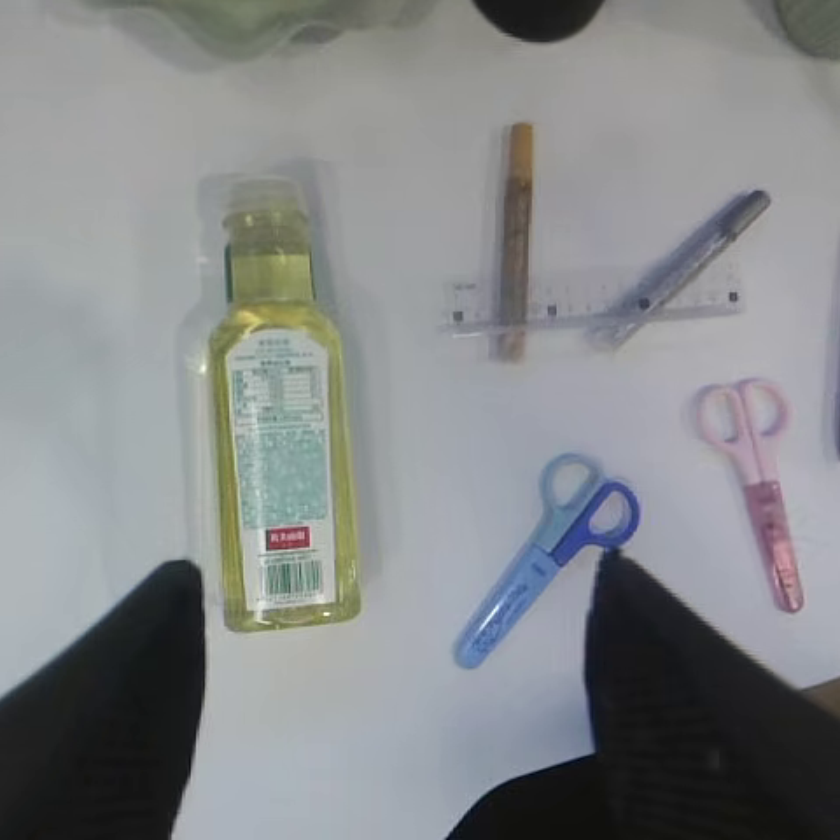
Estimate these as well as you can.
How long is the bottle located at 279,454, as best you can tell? approx. 19.8 centimetres
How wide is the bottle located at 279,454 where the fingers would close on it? approx. 5.8 centimetres
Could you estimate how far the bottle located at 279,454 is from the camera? approx. 36.2 centimetres
